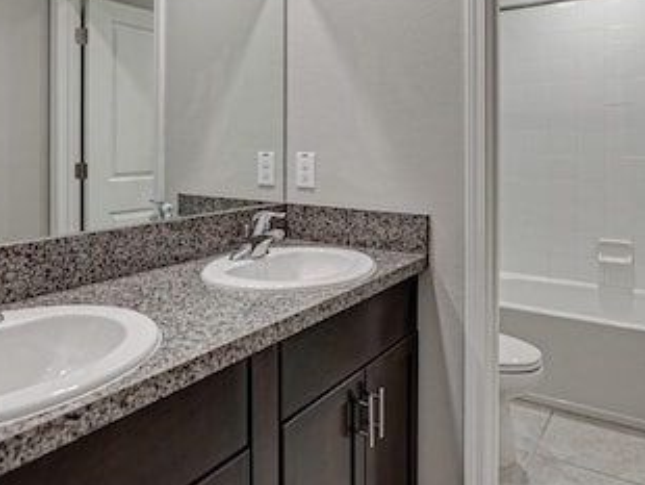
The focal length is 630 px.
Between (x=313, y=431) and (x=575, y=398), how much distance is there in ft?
5.78

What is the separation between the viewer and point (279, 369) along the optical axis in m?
1.31

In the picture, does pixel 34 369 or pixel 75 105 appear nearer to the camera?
pixel 34 369

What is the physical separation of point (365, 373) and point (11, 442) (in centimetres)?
99

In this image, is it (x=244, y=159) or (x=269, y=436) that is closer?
(x=269, y=436)

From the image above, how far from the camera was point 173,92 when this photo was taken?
5.92ft

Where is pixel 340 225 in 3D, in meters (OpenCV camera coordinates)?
(0.05, -0.06, 2.02)

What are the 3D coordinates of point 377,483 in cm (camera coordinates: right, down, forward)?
(14, 63, 176)

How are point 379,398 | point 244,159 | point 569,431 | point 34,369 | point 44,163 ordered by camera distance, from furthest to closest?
point 569,431
point 244,159
point 379,398
point 44,163
point 34,369

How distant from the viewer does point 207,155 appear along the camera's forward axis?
193 cm

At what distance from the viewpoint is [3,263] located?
134 centimetres

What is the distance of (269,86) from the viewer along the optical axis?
2.06m

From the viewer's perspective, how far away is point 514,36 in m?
3.41

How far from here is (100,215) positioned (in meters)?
1.58

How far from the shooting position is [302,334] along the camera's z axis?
1375 millimetres

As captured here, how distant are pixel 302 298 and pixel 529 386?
1.25 metres

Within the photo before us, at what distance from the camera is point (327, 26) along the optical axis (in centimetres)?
196

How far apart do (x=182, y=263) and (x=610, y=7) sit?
8.55 ft

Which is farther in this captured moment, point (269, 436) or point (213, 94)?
point (213, 94)

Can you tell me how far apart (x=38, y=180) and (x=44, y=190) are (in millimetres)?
29

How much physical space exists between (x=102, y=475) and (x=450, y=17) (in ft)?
4.64

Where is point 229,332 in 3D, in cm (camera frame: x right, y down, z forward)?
(-17, 16, 117)

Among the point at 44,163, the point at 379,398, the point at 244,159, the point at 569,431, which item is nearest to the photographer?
the point at 44,163
